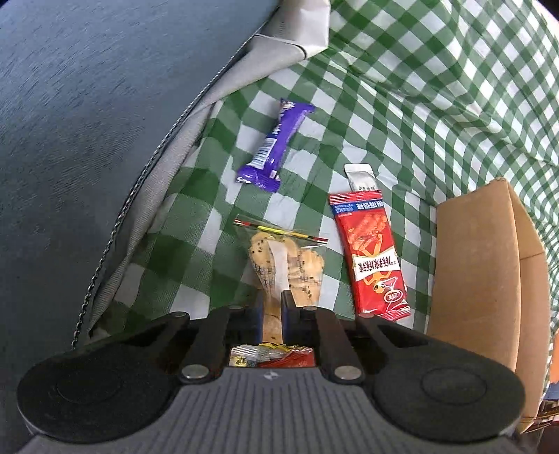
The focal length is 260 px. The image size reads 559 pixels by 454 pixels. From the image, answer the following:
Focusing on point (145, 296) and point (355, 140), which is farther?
point (355, 140)

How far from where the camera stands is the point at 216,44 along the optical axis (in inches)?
6.46

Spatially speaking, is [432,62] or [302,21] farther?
[432,62]

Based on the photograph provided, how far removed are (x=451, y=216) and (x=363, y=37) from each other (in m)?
0.33

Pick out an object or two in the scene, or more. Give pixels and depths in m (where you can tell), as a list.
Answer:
- purple bar (274, 145): 0.229 m
- clear cookie bag (287, 260)
- green checked cloth (402, 105): 0.388 m
- cardboard box (486, 279): 0.225 m
- red snack packet (369, 251): 0.254 m
- small silver sachet (362, 178): 0.290 m

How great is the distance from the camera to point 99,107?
0.08m

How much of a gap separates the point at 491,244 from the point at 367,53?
0.37m

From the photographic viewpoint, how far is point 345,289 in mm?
244

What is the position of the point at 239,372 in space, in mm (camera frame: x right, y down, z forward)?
(-9, 37, 62)

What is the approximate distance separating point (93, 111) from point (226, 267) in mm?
152

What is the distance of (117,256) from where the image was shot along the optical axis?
0.529ft

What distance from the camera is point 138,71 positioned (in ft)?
0.30

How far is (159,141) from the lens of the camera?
0.554 ft

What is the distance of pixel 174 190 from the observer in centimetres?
18.5

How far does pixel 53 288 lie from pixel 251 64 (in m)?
0.27

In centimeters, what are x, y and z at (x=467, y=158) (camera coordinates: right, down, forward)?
(42.7, -16.6, 43.3)

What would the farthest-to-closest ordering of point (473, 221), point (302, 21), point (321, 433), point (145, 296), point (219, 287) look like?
point (473, 221) > point (302, 21) > point (219, 287) > point (145, 296) > point (321, 433)

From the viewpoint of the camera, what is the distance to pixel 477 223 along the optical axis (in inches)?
10.46
